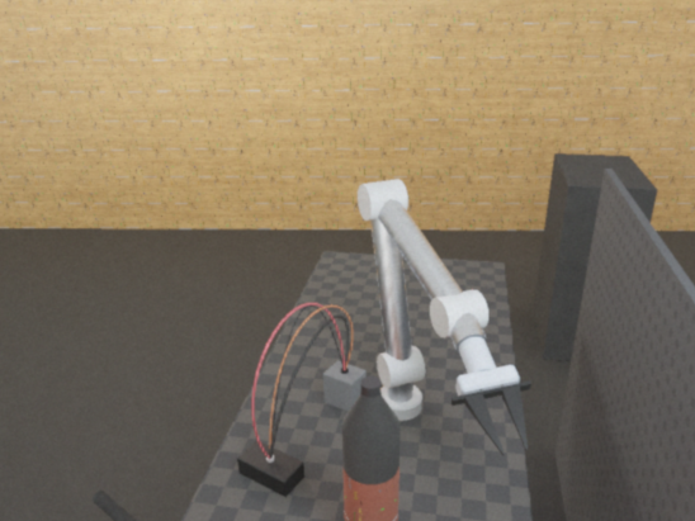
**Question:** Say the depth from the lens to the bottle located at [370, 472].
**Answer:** 88 centimetres from the camera.

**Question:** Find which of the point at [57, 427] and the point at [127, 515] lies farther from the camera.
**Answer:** It would be the point at [57, 427].

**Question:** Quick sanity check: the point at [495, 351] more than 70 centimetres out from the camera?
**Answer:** yes

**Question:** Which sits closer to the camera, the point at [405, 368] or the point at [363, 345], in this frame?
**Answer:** The point at [405, 368] is in front.

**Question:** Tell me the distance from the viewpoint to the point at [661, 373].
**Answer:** 117 centimetres or so.

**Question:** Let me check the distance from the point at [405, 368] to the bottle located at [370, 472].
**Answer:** About 35 centimetres, straight-line.

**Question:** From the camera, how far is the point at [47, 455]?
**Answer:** Around 226 centimetres.

